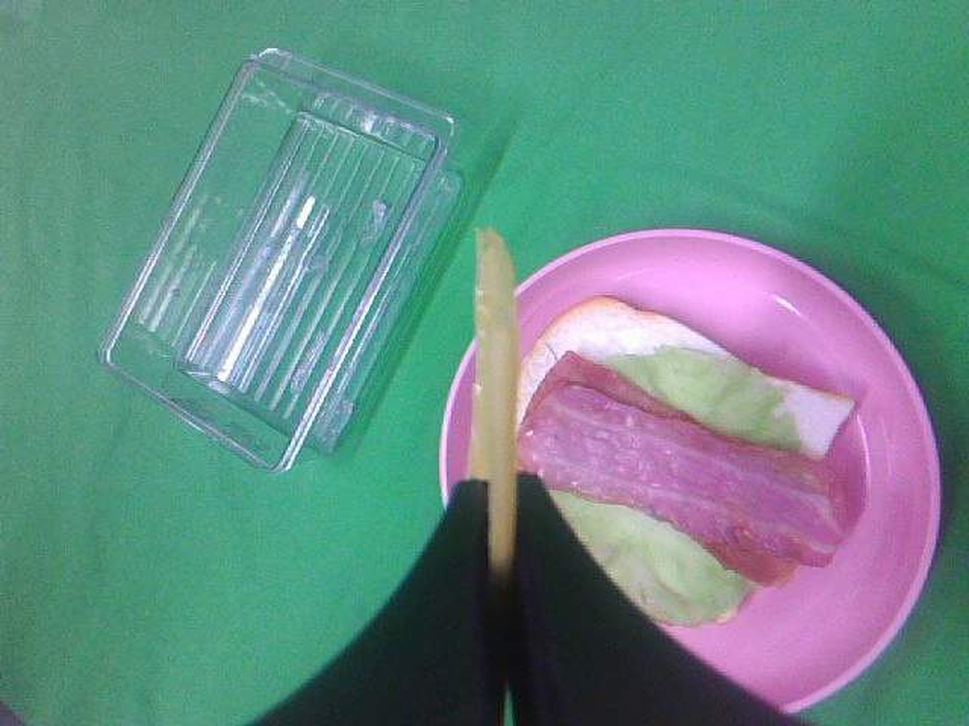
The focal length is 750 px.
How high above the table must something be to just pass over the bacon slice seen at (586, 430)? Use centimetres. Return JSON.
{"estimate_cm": 3.6}
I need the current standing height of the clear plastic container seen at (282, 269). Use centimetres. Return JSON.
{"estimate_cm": 4.7}
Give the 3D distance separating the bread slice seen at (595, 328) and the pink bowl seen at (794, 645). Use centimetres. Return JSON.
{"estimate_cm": 15.5}
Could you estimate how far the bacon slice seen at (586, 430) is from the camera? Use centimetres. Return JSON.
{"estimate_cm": 33.7}
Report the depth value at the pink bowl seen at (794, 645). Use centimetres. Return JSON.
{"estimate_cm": 31.4}
